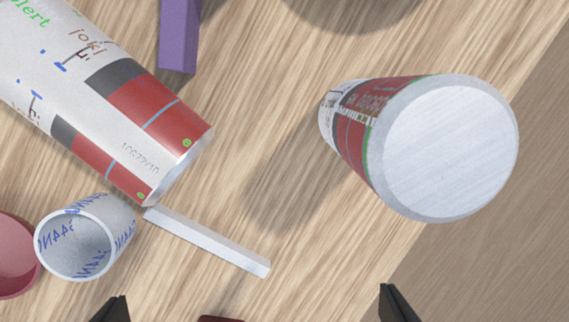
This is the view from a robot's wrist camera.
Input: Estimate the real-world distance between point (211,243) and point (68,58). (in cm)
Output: 14.9 cm.
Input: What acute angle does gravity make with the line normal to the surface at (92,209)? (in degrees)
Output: 89°.
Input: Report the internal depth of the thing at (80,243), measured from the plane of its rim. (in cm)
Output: 3.4 cm.
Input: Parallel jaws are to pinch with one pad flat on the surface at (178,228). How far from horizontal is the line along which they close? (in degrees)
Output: 90°.
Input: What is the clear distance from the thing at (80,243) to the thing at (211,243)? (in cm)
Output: 1.0 cm.
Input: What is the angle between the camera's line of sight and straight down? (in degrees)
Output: 13°.
